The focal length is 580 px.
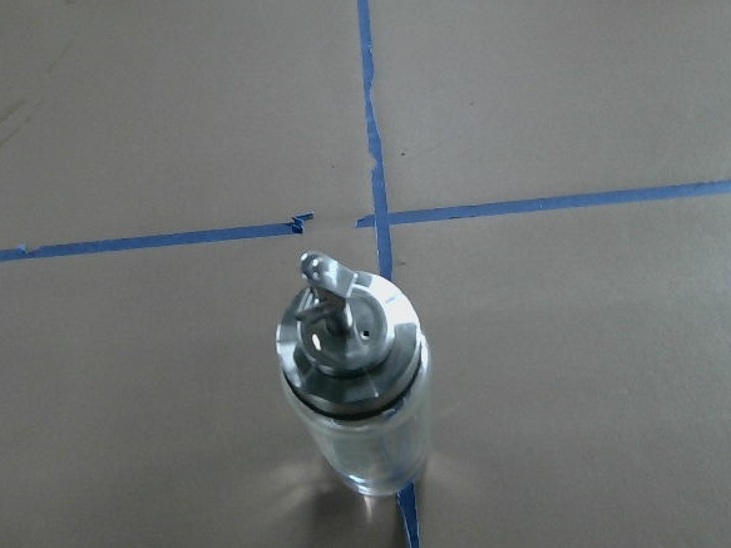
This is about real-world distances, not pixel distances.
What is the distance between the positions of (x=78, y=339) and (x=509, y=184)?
322mm

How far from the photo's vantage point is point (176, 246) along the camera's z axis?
1.379 ft

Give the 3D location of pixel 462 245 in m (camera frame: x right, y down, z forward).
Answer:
(0.068, -0.020, 0.407)

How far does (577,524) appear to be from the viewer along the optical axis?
1.051 feet

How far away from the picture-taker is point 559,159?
0.44 metres

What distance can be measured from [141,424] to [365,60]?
33.9cm

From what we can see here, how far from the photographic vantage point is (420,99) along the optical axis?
1.550ft

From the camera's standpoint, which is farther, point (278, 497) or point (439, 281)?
point (439, 281)

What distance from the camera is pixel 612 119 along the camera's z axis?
451 millimetres

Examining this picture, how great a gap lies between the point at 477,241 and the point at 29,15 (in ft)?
1.58

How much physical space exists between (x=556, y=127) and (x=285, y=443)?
308 mm

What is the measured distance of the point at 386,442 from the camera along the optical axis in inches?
9.34

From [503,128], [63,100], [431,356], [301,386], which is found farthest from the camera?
[63,100]

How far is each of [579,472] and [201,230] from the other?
0.981ft

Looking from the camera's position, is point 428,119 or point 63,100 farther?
point 63,100

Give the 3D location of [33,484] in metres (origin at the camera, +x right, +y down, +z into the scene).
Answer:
(-0.201, 0.128, 0.346)

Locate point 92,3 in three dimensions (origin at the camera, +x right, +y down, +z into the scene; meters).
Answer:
(-0.264, -0.262, 0.555)

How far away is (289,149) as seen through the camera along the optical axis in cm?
45.6

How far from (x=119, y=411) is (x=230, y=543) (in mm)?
110

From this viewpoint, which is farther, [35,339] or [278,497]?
[35,339]

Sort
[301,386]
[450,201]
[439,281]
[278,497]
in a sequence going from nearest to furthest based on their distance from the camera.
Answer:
[301,386]
[278,497]
[439,281]
[450,201]

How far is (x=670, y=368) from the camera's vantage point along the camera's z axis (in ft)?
1.18

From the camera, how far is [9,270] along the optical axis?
419 millimetres
